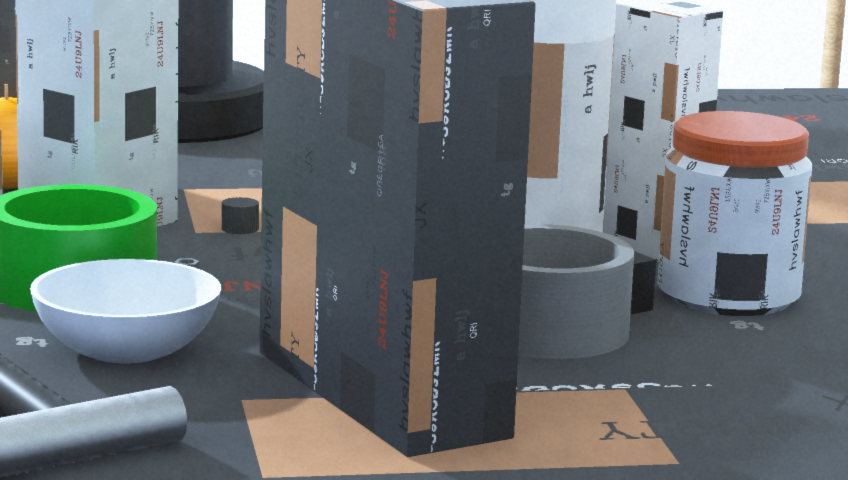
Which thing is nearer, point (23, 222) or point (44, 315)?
point (44, 315)

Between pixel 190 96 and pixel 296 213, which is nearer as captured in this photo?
pixel 296 213

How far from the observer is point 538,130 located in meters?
1.299

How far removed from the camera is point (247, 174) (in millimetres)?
1569

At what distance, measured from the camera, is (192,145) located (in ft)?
5.379

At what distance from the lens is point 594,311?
1.229m

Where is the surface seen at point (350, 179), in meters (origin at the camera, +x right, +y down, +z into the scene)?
(-0.035, -0.029, 1.107)

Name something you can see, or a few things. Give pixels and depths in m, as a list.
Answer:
- cap (240, 215): 1.428 m

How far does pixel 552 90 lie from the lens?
4.239 ft

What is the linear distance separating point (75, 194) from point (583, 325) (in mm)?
317

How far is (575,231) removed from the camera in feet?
4.243

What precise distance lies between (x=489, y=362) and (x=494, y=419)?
0.030 metres

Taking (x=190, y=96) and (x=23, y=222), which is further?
(x=190, y=96)

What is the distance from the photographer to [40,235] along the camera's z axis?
1261 mm

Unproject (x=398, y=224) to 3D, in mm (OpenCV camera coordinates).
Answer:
(-12, -7, 1069)

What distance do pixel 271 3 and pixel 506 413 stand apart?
9.41 inches

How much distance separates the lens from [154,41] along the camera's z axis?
1.403 m

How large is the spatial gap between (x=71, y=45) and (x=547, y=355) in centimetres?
35.8
